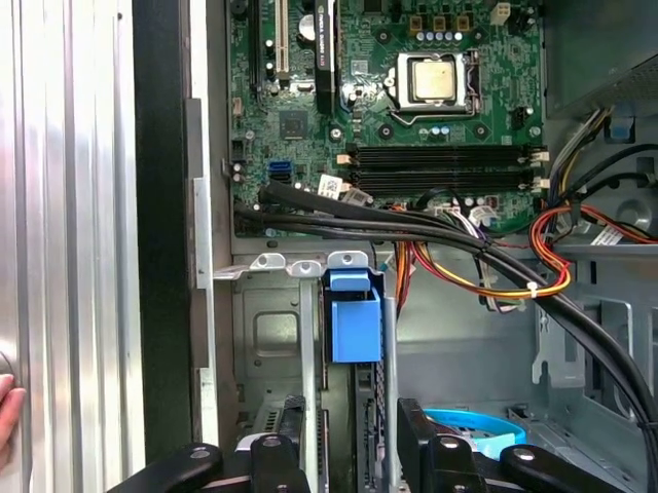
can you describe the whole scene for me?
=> a computer case lies open with a green motherboard at the top, including a cpu in its socket and black memory slots. black, red, yellow and orange cables run across the middle, above a metal bay with a blue plastic piece. black gripper parts come in from the bottom, and on the left there's a ridged silvery surface with a bit of someone's hand at the edge.
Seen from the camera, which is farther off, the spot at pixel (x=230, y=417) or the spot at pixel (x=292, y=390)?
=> the spot at pixel (x=292, y=390)
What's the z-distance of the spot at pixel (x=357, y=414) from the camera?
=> about 17.9 cm
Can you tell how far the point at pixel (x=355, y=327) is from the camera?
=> about 17.4 cm
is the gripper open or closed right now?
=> it's open, with a gap between its two black fingers.
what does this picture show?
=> it shows the inside of an open desktop computer case, with a green motherboard, bundles of cables and a blue plastic part, seen from above a black gripper.
